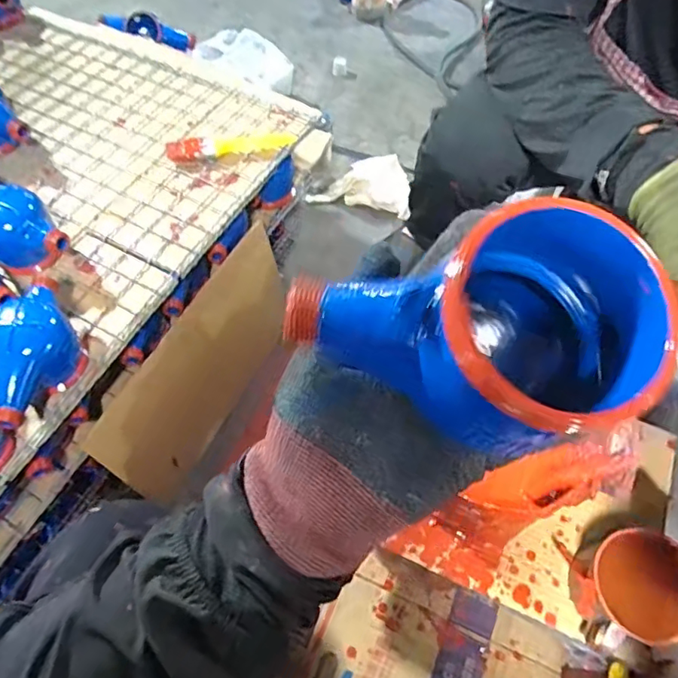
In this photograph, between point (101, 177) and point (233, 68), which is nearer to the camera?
point (101, 177)

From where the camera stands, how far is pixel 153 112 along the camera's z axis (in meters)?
0.802

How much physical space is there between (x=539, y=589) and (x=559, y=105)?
47.1 centimetres

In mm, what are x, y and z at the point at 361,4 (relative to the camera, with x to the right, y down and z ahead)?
(59, -882, 1409)

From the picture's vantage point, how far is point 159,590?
232mm

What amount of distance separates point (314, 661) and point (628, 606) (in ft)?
1.330

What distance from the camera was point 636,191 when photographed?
0.455 m

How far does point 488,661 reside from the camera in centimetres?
69.9

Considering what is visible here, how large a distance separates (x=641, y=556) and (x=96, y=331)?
0.603 meters

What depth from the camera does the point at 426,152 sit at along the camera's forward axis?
0.628 meters

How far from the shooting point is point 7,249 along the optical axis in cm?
59.7

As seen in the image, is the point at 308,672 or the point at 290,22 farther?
the point at 290,22

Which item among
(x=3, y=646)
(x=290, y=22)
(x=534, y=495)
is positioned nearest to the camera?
(x=3, y=646)

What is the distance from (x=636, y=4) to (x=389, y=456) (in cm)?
56.8

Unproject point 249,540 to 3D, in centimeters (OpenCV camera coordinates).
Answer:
(-4.0, 9.1, 24.0)

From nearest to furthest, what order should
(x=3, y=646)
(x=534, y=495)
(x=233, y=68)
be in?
(x=3, y=646), (x=534, y=495), (x=233, y=68)

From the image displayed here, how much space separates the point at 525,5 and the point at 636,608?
56.6cm

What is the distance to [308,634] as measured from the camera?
70.0cm

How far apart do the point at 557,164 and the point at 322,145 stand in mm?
488

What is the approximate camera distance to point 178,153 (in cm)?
74.8

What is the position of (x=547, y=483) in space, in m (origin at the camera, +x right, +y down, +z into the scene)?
(0.205, 0.142, 0.524)

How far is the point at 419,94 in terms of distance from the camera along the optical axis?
1307 mm

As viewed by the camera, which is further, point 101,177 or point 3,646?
point 101,177
